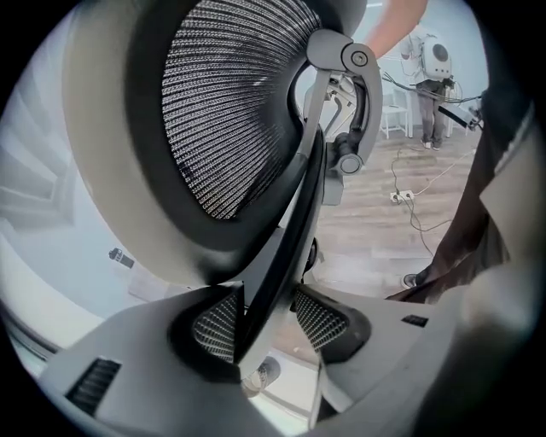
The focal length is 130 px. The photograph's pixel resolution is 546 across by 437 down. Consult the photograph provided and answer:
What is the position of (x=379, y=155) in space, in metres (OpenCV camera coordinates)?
(1.379, -0.820, 1.300)

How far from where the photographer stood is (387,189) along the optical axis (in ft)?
3.323

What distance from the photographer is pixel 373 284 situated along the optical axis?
703 millimetres

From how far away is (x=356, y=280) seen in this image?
78.5 cm

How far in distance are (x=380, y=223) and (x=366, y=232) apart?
151mm

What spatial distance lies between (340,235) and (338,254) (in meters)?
0.171

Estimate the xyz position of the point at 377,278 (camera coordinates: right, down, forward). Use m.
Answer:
(0.730, 0.423, 0.709)

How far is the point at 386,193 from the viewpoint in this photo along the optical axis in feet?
3.287

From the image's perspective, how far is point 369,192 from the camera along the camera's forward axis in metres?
1.109

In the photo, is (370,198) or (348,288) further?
(370,198)

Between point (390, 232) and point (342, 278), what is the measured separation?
0.539m

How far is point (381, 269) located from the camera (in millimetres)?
726

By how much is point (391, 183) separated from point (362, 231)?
67.1cm

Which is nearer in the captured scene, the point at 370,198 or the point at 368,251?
the point at 368,251

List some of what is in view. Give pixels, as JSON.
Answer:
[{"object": "mesh", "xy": [229, 128]}]

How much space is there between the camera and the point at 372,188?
1116 mm

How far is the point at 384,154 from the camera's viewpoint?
4.151 feet
